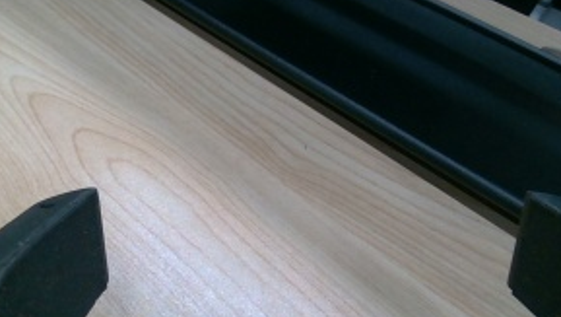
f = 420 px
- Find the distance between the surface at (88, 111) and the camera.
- That's 24.2 cm.
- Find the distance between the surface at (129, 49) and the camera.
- That's 29.9 cm.
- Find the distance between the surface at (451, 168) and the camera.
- That's 26.7 cm.
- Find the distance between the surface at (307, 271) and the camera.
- That's 19.8 cm.
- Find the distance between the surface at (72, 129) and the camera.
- That's 22.8 cm.
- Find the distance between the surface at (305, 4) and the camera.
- That's 39.1 cm.
